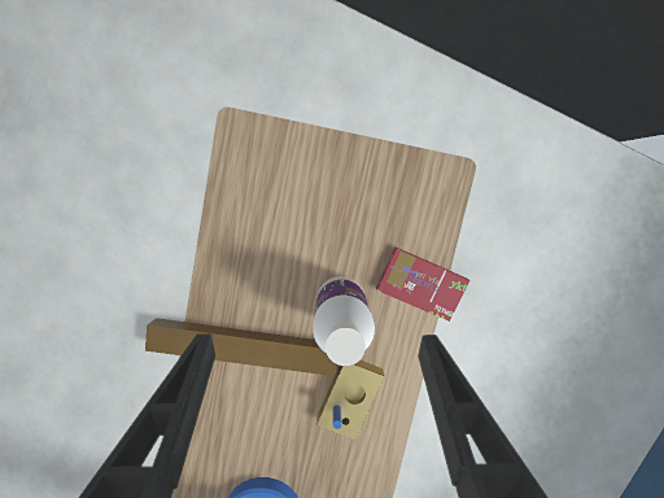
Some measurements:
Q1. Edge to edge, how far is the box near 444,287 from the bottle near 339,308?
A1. approx. 13 mm

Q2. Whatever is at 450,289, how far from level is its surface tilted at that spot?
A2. approx. 0°

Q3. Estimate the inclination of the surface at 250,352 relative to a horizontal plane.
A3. approx. 0°

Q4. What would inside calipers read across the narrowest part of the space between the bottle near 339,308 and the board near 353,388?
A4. approx. 34 mm

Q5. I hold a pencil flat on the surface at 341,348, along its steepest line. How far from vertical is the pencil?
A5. approx. 90°

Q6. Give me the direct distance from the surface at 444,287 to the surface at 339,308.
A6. approx. 141 mm

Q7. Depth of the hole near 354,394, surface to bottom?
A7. approx. 8 mm

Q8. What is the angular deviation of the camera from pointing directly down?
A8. approx. 8°

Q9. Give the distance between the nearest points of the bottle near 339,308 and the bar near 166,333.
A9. approx. 21 mm

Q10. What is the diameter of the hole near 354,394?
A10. approx. 23 mm

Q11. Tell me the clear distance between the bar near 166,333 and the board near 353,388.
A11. approx. 5 mm

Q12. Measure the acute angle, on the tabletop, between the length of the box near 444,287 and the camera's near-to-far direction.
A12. approx. 66°

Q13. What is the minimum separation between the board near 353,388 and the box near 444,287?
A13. approx. 80 mm

